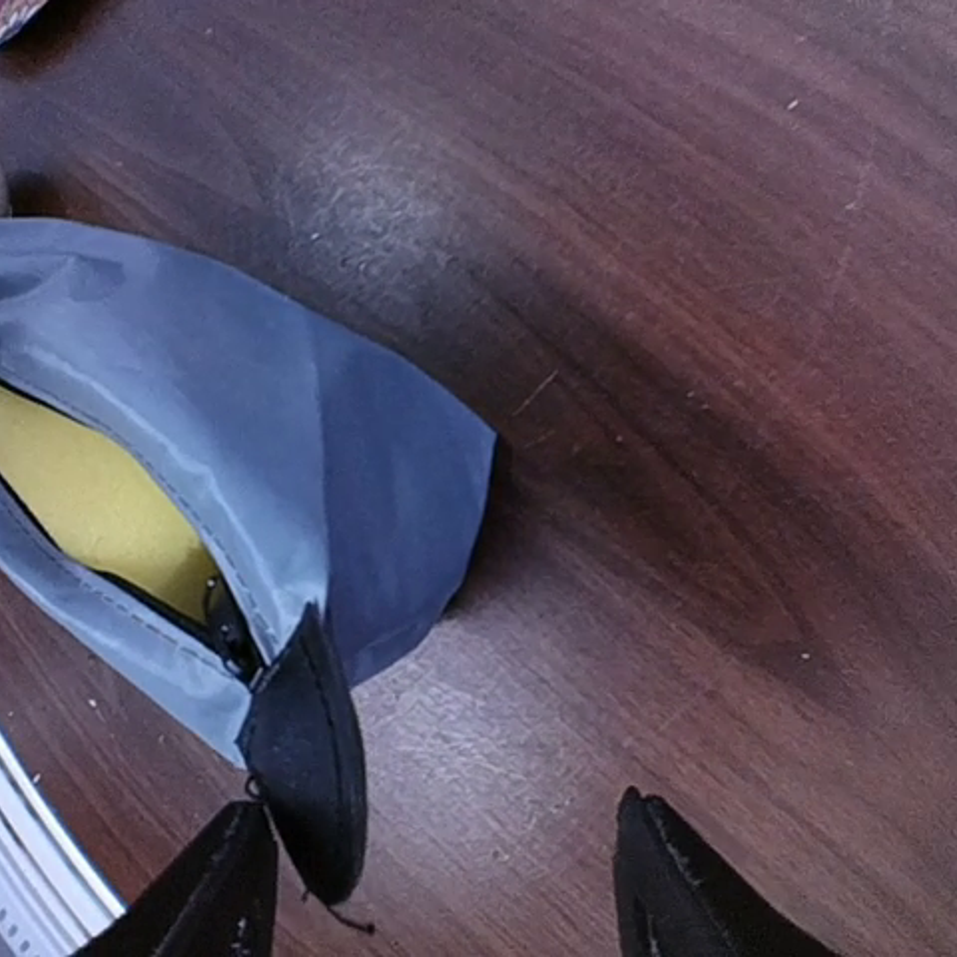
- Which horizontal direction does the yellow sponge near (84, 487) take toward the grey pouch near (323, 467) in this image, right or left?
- Right.
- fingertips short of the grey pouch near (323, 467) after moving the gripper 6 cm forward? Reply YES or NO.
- NO.
